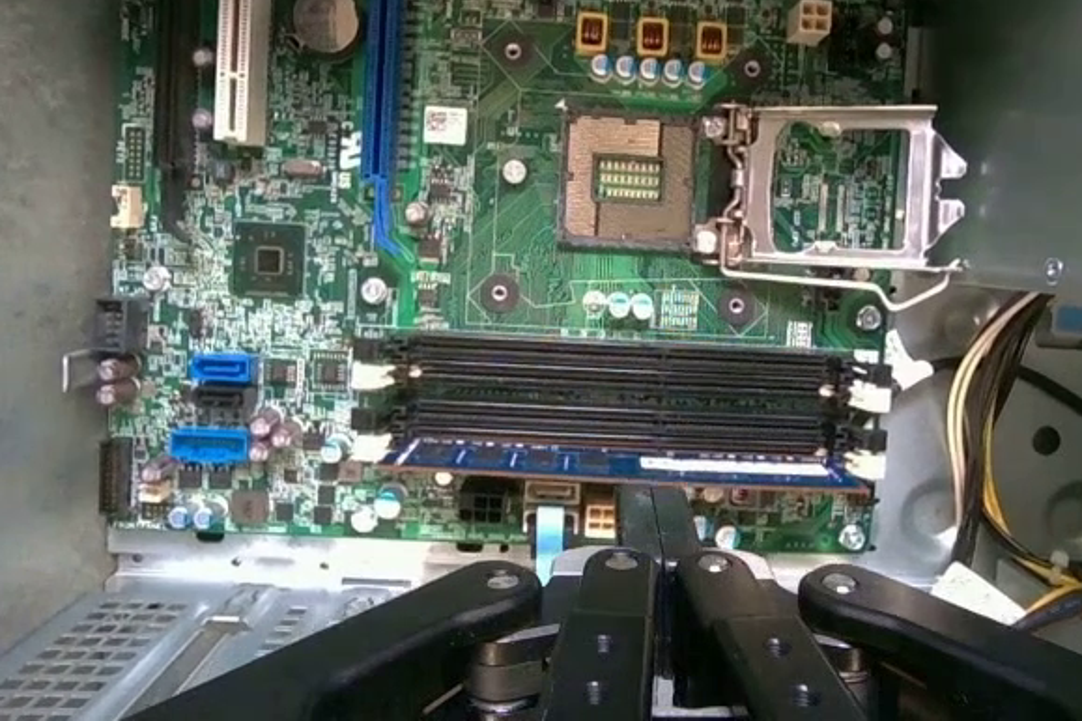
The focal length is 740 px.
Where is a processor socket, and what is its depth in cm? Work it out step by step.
Location: (626, 182)
Opposite edges: (624, 246), (631, 114)
Size in the image = √((631 − 624)² + (246 − 114)²) = 132 px
Actual size ≈ 4.1 cm
Distance from the camera = focal length × actual size / size in the image = 740 × 4.1 / 132 = 23.0 cm
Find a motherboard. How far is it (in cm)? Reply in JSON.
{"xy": [469, 254], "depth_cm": 23.0}
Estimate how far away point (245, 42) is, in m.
0.21
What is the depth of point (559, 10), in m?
0.23
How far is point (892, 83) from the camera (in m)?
0.23
